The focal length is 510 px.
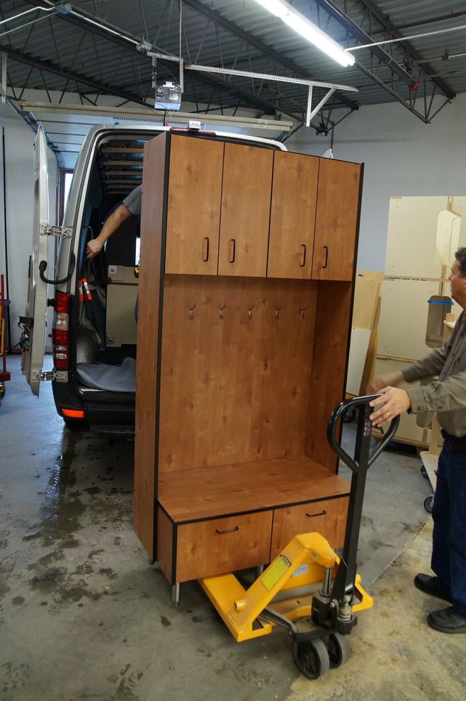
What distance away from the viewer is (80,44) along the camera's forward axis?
618 cm

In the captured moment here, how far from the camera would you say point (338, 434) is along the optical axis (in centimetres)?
283

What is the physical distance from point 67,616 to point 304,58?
6970 mm

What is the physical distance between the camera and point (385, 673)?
2.11 meters

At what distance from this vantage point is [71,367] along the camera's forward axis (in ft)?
11.3

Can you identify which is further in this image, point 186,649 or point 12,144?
point 12,144

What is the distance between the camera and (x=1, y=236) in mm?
8297

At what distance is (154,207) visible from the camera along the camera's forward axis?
2439 mm

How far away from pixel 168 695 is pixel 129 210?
8.97 feet

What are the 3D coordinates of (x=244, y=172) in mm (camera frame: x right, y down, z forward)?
(57, -866, 2504)

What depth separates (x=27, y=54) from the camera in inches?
268

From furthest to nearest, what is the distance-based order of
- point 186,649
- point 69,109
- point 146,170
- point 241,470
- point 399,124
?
point 399,124, point 69,109, point 241,470, point 146,170, point 186,649

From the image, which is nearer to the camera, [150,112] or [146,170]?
[146,170]

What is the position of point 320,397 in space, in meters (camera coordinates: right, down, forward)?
(0.54, 0.29, 3.16)

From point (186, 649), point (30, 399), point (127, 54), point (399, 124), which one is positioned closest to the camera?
point (186, 649)

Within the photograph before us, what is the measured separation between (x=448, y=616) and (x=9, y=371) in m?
6.20

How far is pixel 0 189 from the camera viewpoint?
26.8ft

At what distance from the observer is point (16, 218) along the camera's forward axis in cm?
834

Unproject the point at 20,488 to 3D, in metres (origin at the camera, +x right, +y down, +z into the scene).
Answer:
(-1.48, 0.96, 3.58)

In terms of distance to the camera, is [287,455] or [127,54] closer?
[287,455]

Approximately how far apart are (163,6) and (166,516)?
5.50 metres

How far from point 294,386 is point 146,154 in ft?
5.20

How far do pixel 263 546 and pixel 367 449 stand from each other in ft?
2.90
